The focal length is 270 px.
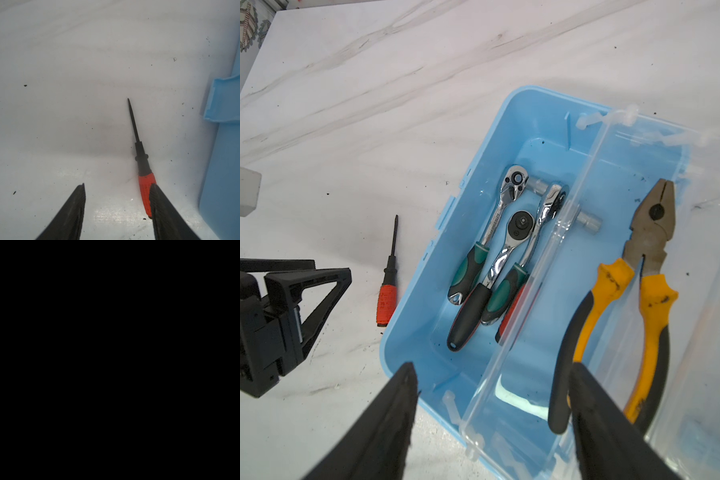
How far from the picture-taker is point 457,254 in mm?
274

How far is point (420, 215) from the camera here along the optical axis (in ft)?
1.094

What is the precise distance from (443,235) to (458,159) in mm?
130

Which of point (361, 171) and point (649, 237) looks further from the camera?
point (361, 171)

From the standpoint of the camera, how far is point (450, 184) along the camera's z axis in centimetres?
32.8

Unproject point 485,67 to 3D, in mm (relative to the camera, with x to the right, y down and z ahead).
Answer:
(8, -215, 346)

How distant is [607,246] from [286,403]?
409 millimetres

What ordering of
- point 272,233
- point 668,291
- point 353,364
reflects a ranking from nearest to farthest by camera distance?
point 668,291 → point 353,364 → point 272,233

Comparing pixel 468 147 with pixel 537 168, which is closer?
pixel 537 168

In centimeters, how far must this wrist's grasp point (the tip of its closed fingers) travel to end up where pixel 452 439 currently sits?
22.3

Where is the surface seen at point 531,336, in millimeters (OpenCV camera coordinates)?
(50, 87, 264)

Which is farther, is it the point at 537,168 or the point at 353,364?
the point at 353,364

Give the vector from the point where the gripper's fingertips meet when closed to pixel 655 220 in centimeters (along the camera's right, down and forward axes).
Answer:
(10.9, -5.8, 7.0)

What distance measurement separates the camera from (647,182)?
254 millimetres

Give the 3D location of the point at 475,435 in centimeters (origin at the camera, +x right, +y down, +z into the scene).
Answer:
(-0.3, 11.7, 17.9)

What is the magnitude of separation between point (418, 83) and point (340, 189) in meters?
0.179

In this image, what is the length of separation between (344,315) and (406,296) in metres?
0.153

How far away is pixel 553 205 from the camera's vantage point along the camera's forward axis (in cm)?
25.8

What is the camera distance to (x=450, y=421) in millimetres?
204

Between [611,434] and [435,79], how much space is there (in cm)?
40.9

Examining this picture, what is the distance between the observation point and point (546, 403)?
249 millimetres

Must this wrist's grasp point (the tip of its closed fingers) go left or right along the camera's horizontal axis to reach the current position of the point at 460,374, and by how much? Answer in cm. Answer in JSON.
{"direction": "left", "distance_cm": 2.2}

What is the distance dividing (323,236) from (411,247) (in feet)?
0.460

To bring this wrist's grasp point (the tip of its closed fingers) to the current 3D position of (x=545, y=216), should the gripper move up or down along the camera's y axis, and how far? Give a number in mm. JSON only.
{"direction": "up", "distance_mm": 69}

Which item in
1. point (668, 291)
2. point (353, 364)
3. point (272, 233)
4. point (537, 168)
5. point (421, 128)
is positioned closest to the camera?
point (668, 291)

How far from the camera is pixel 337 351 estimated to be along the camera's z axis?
1.093 ft

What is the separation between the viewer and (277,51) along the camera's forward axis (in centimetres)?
50.9
